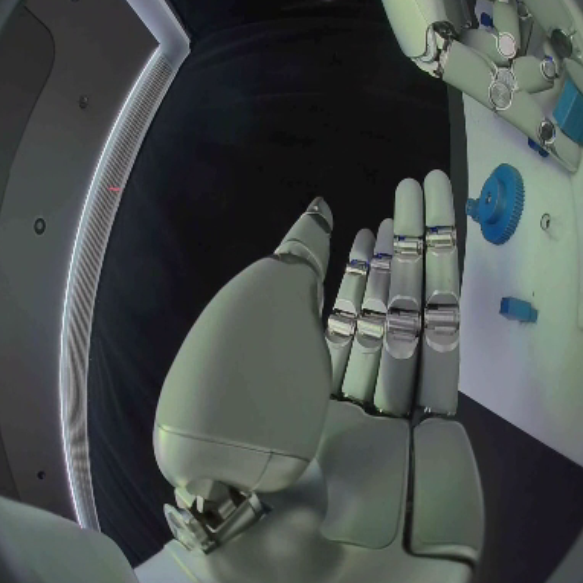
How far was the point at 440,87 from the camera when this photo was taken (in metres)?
0.498

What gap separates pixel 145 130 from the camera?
0.877 m

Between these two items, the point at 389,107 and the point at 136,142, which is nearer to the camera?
the point at 389,107

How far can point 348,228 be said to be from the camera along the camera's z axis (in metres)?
0.541

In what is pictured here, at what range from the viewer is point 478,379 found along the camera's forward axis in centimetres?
14.1

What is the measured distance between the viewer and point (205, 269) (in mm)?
654

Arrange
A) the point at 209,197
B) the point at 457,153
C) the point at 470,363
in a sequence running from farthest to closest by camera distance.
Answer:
the point at 209,197 → the point at 457,153 → the point at 470,363

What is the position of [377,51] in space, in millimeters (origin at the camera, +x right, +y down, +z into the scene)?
(311, -704, 518)

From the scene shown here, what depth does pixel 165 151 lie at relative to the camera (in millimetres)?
787

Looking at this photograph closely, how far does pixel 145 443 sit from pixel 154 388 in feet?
0.770

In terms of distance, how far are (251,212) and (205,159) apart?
30.5cm

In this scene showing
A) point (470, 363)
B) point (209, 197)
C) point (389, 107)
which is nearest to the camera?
point (470, 363)

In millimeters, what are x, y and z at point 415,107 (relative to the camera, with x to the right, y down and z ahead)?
(406, -480, 501)

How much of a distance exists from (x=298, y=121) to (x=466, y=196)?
1.826 feet

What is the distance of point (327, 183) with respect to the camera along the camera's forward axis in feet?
1.794

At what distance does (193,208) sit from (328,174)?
1.606ft

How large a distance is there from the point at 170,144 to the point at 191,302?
24.80 inches

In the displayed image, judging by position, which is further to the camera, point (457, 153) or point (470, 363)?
point (457, 153)

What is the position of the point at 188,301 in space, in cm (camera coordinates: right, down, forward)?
(-35.3, 3.0, 66.9)

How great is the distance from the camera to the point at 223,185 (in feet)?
2.157

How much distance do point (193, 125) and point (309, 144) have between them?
0.563 metres

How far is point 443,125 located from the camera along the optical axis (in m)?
0.486
